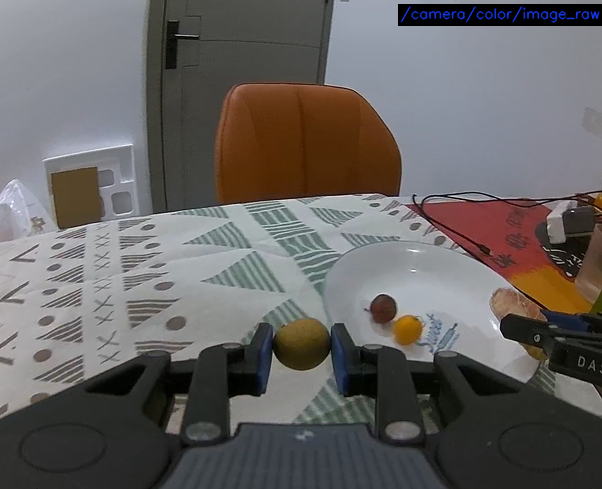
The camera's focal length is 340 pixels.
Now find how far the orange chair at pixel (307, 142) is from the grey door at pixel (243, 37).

972 mm

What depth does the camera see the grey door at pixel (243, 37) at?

1352 mm

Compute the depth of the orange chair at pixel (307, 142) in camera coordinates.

767 mm

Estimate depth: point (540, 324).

177 mm

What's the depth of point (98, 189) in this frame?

1369 mm

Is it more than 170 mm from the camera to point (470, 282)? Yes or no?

Yes

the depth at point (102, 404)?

60 mm

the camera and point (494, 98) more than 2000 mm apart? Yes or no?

No

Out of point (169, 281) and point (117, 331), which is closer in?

Point (117, 331)

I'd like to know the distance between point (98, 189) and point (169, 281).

1372 mm

